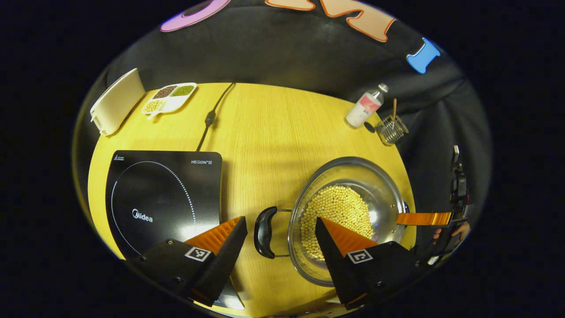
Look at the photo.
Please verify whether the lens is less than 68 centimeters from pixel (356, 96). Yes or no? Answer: yes
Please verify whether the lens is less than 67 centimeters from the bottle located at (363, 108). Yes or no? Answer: yes
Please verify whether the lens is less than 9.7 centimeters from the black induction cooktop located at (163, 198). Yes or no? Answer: no
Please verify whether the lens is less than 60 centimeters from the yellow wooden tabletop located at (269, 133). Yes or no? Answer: yes
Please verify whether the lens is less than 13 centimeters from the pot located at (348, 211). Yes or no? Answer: no
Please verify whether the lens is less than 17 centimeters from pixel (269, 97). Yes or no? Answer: no
